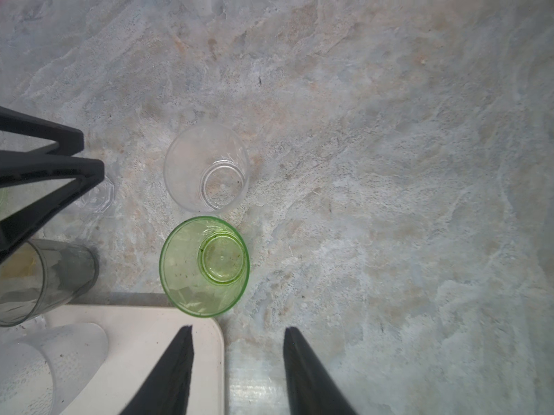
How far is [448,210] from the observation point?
266mm

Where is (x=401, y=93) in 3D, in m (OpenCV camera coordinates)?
(0.132, -0.117, 0.281)

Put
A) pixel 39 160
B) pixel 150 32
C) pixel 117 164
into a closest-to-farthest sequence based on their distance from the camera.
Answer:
pixel 39 160, pixel 117 164, pixel 150 32

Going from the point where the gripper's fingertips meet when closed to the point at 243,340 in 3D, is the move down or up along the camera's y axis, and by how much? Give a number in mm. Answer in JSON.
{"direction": "down", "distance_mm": 82}

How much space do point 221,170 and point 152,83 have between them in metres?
0.14

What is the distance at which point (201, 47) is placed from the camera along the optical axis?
0.29 metres

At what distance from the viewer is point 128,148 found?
269mm

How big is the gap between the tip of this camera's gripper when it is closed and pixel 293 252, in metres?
0.17

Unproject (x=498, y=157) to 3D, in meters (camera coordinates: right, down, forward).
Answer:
(0.216, -0.047, 0.273)

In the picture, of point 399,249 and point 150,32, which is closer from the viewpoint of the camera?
point 399,249

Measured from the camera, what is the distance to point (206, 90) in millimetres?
279

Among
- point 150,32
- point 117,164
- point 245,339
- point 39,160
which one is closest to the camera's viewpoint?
point 39,160

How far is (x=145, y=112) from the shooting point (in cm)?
27.5

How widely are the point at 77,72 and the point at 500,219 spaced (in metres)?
0.52

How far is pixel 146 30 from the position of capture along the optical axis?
28.8cm

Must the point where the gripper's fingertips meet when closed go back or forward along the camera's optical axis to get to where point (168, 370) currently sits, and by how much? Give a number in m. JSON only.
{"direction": "back", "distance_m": 0.027}

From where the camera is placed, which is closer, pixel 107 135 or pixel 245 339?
pixel 245 339

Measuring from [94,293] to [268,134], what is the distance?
10.69 inches

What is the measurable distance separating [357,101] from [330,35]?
8.3 centimetres

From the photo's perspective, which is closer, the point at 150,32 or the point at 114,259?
the point at 114,259

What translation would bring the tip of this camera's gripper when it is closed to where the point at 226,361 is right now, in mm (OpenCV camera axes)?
(-37, 103, 149)

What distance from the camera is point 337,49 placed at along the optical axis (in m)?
0.29

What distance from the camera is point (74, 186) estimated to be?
12.4 cm

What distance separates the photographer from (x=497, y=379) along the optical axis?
24.9 centimetres

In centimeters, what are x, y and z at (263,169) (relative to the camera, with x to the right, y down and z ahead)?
(-1.8, -4.0, 26.9)

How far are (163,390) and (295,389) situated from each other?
0.04 meters

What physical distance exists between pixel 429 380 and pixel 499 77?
11.54 inches
